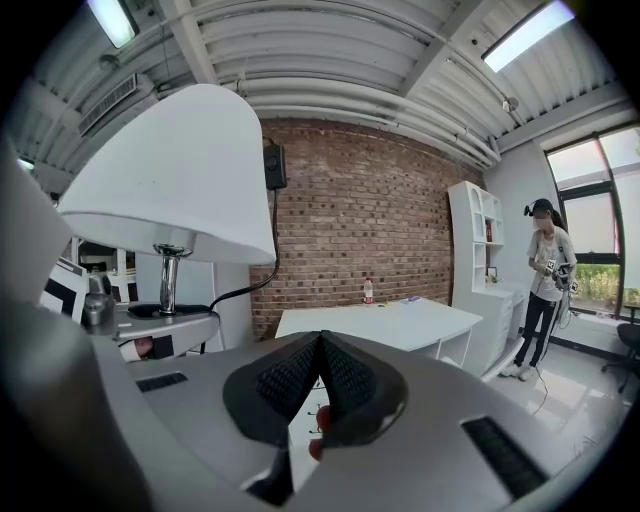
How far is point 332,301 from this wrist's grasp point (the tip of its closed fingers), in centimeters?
117.5

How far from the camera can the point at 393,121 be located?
3.895ft

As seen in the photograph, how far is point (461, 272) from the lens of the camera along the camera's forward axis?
1.278m

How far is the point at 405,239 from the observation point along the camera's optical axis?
1.336 metres

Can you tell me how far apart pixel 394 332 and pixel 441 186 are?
178.8 centimetres

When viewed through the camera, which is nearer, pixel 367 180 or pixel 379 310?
pixel 379 310

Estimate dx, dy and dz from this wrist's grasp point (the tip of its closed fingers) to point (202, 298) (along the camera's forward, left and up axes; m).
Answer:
(0.436, 0.506, -0.131)

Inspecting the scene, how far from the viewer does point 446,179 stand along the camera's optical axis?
1455mm

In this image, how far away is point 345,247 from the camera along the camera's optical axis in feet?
4.096

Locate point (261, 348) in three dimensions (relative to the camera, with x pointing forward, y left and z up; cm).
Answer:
(7.6, 3.5, -5.4)

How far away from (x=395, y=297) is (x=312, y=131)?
5.828 ft

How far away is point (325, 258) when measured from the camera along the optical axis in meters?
1.224

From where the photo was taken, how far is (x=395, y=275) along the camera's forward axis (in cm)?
131.5

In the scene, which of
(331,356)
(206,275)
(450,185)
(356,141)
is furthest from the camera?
(450,185)

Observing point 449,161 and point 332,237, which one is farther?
point 449,161

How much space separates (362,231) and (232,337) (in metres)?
1.208

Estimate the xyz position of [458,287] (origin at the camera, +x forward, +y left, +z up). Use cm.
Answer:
(130.6, -150.1, -34.7)

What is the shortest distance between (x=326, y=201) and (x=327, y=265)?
1.759 feet

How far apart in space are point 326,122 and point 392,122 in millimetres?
696

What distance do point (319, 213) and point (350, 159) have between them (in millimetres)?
627

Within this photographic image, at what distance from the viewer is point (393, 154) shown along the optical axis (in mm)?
1340

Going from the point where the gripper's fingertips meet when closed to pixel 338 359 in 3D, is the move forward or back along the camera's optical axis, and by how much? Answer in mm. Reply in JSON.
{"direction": "back", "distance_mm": 26}

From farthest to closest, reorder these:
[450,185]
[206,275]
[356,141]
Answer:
[450,185] → [356,141] → [206,275]

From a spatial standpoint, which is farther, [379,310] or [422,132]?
[422,132]

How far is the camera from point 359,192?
50.13 inches

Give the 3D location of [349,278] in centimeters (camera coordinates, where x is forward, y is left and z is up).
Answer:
(125.1, -23.6, -19.1)

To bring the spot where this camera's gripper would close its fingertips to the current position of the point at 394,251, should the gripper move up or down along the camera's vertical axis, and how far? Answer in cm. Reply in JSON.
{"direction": "up", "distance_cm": 9.3}
